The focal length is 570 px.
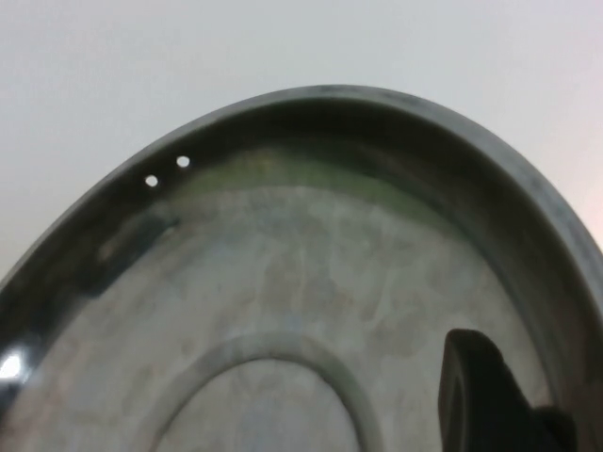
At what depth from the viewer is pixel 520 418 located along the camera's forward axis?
80mm

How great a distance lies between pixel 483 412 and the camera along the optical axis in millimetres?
81

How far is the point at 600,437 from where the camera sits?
0.316ft

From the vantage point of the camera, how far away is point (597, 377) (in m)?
0.096
